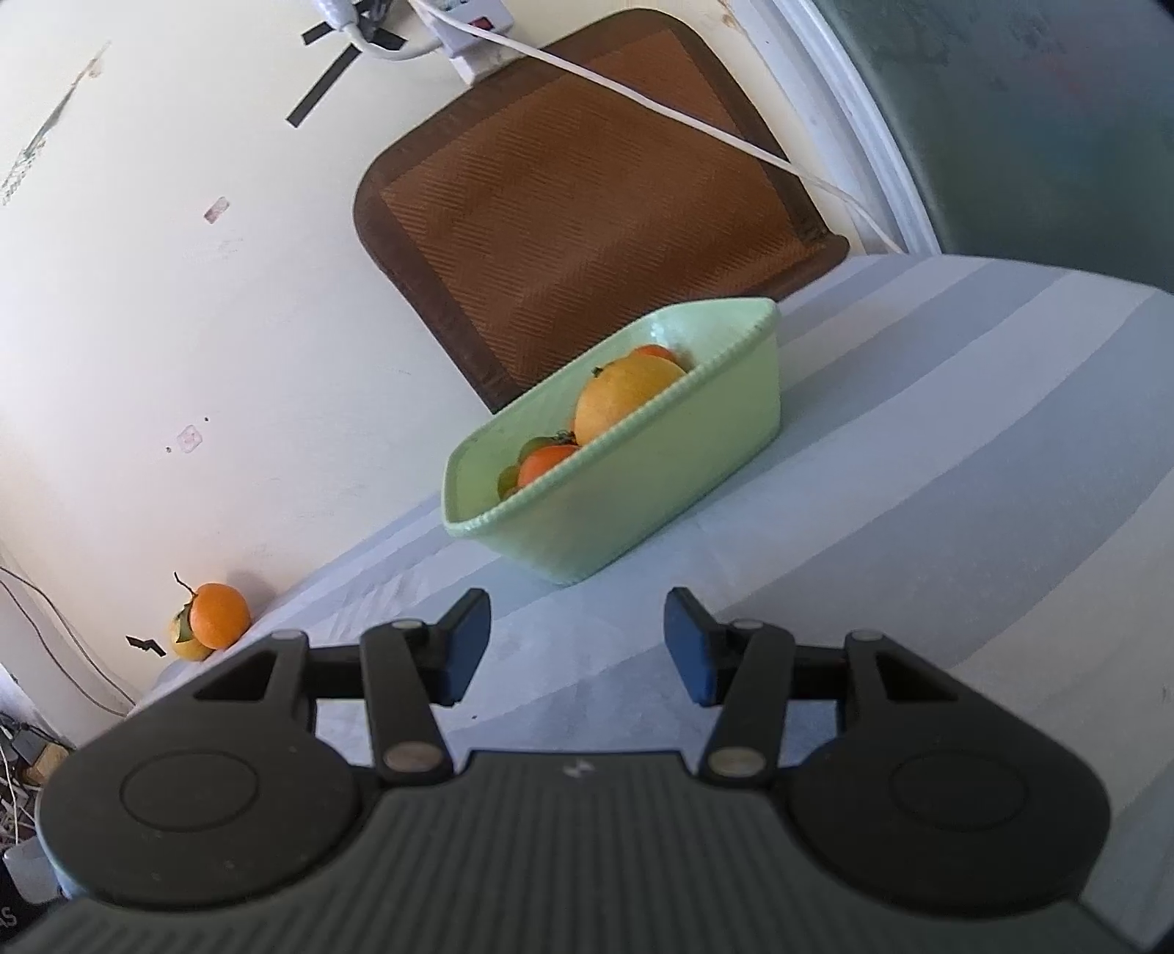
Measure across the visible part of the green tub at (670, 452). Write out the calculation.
Actual span ≈ 14.2 cm
Edges: (477, 540), (774, 335)
Span in the image = √((774 − 477)² + (540 − 335)²) = 361 px
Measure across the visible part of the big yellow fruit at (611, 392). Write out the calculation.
Actual span ≈ 4.9 cm
Edges: (574, 419), (662, 357)
Span in the image = √((662 − 574)² + (419 − 357)²) = 108 px
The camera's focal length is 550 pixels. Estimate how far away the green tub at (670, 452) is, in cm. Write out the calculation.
Depth = focal length × actual span / span in the image = 550 × 14.2 / 361 = 21.6 cm
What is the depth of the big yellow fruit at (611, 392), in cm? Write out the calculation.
Depth = focal length × actual span / span in the image = 550 × 4.9 / 108 = 25.0 cm
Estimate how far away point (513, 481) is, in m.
0.317
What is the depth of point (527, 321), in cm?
48.6
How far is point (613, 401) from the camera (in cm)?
23.6
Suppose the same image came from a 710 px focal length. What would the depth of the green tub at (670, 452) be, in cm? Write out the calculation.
Depth = focal length × actual span / span in the image = 710 × 14.2 / 361 = 27.9 cm
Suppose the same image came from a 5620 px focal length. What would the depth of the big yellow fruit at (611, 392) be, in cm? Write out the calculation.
Depth = focal length × actual span / span in the image = 5620 × 4.9 / 108 = 255.0 cm
